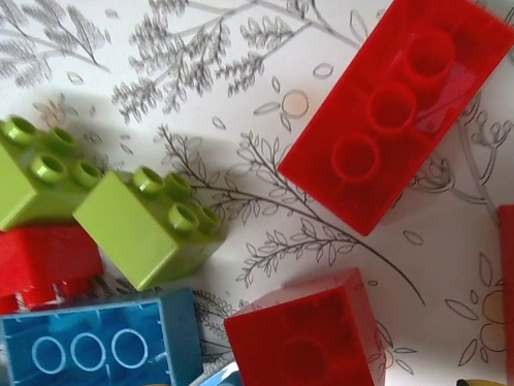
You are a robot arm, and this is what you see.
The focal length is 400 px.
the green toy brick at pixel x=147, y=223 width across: 1.7 inches
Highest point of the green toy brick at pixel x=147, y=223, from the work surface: 1.2 inches
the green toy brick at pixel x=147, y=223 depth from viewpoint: 4.5 inches
